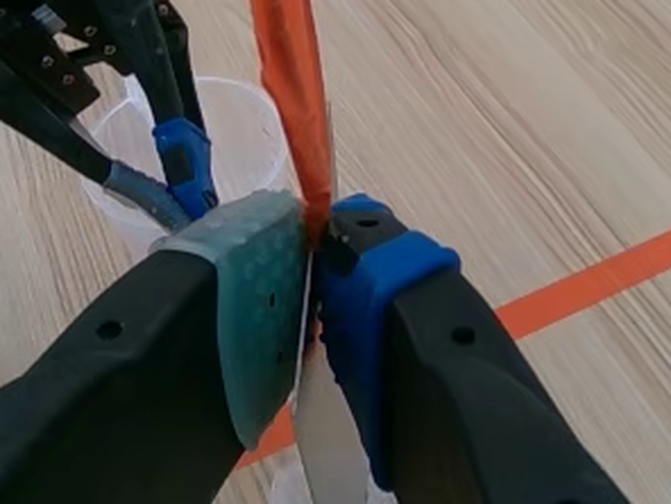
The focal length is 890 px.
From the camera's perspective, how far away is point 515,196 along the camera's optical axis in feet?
1.57

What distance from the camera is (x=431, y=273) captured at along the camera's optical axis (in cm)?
10.2

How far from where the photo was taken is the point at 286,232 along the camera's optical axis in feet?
0.38

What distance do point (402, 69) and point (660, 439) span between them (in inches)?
10.56

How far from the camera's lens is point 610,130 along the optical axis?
1.630 feet

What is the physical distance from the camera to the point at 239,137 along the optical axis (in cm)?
44.0

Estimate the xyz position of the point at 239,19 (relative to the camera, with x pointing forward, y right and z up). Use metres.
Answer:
(0.583, -0.063, 0.153)

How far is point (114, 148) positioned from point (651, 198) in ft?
0.91

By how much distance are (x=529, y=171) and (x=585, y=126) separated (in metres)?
0.05

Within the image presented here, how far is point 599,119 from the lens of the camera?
1.652 ft

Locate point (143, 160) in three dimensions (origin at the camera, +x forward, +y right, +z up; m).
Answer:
(0.431, -0.091, 0.044)

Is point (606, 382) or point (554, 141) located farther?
point (554, 141)

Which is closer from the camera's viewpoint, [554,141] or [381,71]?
[554,141]

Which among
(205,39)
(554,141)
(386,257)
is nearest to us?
(386,257)

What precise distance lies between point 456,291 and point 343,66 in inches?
18.29

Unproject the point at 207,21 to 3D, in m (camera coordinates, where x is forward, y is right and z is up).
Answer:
(0.584, -0.084, 0.152)

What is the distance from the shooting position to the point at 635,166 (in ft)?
1.58

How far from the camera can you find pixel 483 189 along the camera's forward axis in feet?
1.58

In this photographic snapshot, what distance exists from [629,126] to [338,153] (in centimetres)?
16.8

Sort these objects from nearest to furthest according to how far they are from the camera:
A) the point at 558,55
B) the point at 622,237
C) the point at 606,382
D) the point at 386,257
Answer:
the point at 386,257 → the point at 606,382 → the point at 622,237 → the point at 558,55

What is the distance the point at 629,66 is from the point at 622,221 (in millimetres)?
118

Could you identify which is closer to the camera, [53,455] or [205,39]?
[53,455]

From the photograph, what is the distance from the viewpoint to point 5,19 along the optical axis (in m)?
0.29
